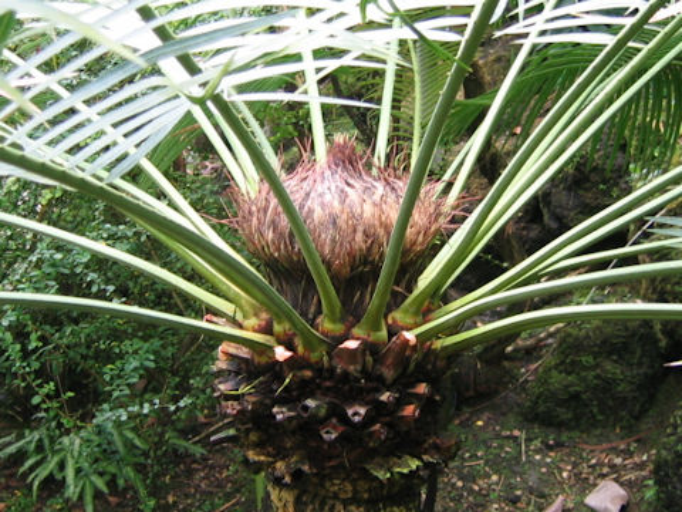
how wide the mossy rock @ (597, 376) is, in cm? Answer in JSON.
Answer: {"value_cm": 41.8}
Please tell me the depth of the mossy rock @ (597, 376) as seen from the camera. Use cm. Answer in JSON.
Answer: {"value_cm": 293.2}
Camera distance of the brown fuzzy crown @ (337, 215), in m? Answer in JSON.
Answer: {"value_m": 1.619}
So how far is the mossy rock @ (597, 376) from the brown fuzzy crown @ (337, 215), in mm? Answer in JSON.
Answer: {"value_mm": 1550}
